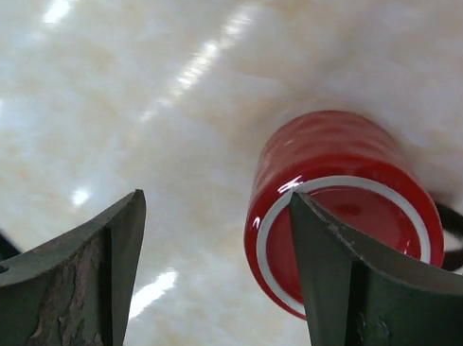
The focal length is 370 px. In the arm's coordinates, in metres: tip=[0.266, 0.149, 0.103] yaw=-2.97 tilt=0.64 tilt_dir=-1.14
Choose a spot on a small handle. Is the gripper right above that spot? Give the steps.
Small handle: pixel (455, 223)
Going straight down, the gripper lands at: (246, 146)
Gap right in the picture ≈ 0.128 m
Gap up in the picture ≈ -0.040 m
Picture right, in the arm's axes = (cos(yaw), sin(yaw)) = (cos(-2.97), sin(-2.97)) = (-0.985, -0.171)
Picture up, in the arm's axes = (-sin(yaw), cos(yaw)) = (0.171, -0.985)
Move = gap right × picture right + gap up × picture up = 0.128 × (-0.985, -0.171) + (-0.040) × (0.171, -0.985) = (-0.133, 0.018) m
Target = tip + move = (0.266, 0.149) + (-0.133, 0.018) = (0.133, 0.167) m
Distance to move = √((-0.133)² + 0.018²) = 0.134 m
Lined up (within 0.02 m)? 0.134 ≥ 0.02, so no
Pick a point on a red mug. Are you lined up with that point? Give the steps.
Red mug: pixel (331, 156)
Going straight down, the gripper lands at: (246, 146)
Gap right in the picture ≈ 0.044 m
Gap up in the picture ≈ 0.017 m, ignoring height (the point only appears below the landing spot because of the viewpoint)
Picture right, in the arm's axes = (cos(yaw), sin(yaw)) = (cos(-2.97), sin(-2.97)) = (-0.985, -0.171)
Picture up, in the arm's axes = (-sin(yaw), cos(yaw)) = (0.171, -0.985)
Move = gap right × picture right + gap up × picture up = 0.044 × (-0.985, -0.171) + 0.017 × (0.171, -0.985) = (-0.040, -0.024) m
Target = tip + move = (0.266, 0.149) + (-0.040, -0.024) = (0.226, 0.125) m
Distance to move = √((-0.040)² + (-0.024)²) = 0.047 m
Lined up (within 0.02 m)? 0.047 ≥ 0.02, so no
